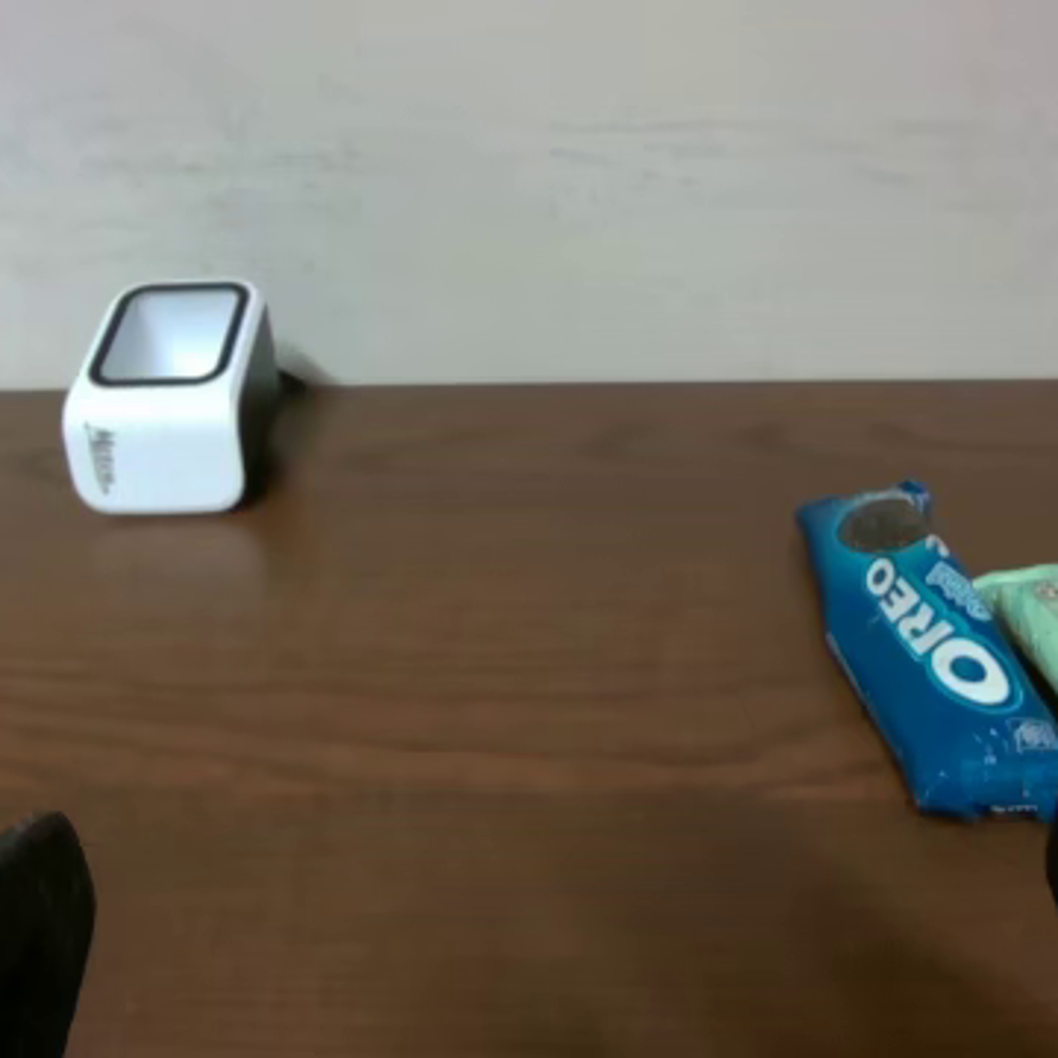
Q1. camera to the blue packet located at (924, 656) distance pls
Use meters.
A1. 0.332 m

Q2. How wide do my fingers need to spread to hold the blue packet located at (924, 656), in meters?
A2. 0.053 m

